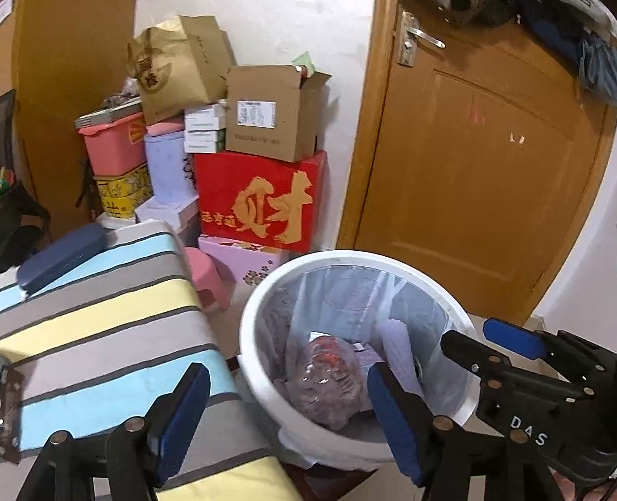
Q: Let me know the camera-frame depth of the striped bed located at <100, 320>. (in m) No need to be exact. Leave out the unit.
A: 0.22
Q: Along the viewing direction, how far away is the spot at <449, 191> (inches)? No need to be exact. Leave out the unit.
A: 31
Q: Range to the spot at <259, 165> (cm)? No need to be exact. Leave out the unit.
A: 78
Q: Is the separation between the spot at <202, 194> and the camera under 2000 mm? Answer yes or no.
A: yes
